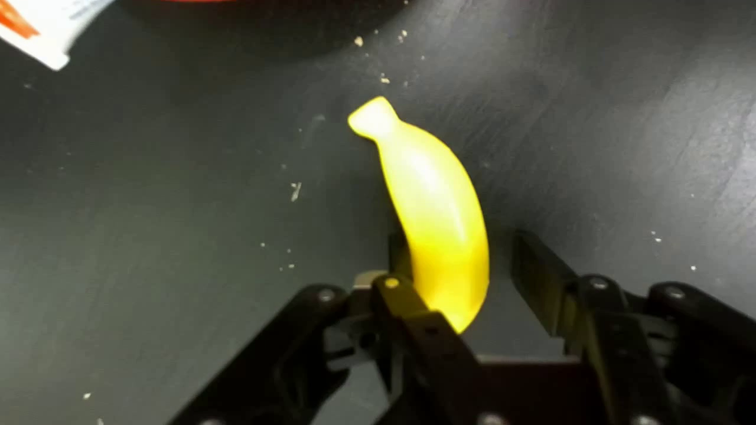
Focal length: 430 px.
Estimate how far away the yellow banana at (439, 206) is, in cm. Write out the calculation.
Actual size ≈ 2.8 cm
Edge pixels: (400, 222), (475, 192)
Size in the image = sqrt((475 - 400)^2 + (222 - 192)^2) = 81 px
Distance = focal length * actual size / size in the image = 430 * 2.8 / 81 = 14.9 cm
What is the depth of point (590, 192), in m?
0.17
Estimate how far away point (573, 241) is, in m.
0.17
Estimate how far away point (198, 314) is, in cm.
20.5
